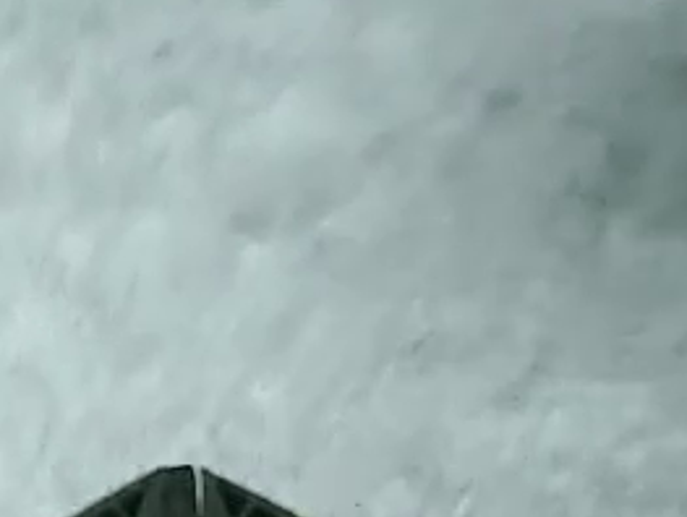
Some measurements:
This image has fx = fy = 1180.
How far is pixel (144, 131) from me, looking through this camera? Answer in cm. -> approx. 23.6 cm
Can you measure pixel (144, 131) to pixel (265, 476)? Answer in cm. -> approx. 7.5 cm
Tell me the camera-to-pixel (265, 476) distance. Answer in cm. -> approx. 24.2 cm
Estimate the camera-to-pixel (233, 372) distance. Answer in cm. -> approx. 24.0 cm
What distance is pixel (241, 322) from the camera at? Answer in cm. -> approx. 23.9 cm
